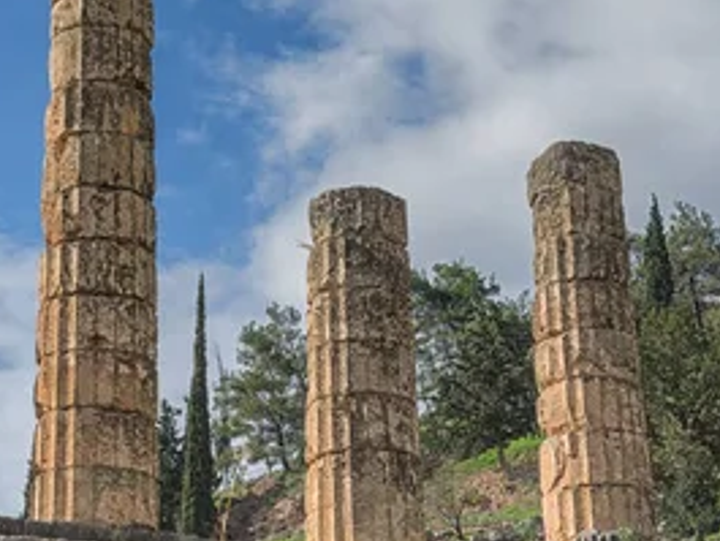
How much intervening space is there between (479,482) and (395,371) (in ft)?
92.2

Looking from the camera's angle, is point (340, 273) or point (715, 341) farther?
point (715, 341)

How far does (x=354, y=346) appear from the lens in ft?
64.2

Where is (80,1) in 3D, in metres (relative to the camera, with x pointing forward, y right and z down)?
(19.17, -3.01, -2.90)

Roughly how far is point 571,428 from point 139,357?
5.44m

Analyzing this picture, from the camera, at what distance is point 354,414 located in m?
19.3

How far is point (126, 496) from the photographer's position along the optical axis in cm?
1756

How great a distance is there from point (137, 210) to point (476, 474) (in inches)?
1210

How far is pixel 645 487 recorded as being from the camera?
67.9ft

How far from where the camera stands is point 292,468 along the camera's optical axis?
187ft

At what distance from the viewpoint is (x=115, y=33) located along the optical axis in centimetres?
1914

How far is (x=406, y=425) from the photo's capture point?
63.9 feet

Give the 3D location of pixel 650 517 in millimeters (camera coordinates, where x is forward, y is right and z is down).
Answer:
(20597, 3247, 2769)

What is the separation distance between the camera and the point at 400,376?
64.4ft

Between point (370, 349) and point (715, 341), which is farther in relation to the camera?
point (715, 341)

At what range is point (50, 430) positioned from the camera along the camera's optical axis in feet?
58.1

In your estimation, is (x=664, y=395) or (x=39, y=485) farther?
(x=664, y=395)

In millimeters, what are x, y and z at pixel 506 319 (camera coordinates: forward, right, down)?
(52902, 4248, 1415)

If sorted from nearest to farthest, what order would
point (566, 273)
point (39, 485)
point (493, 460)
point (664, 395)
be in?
point (39, 485) → point (566, 273) → point (664, 395) → point (493, 460)

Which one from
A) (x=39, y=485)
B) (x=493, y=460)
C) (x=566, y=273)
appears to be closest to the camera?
(x=39, y=485)

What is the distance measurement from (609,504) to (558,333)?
2.14 m

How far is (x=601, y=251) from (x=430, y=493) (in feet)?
85.4

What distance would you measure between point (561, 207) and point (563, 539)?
3886 mm
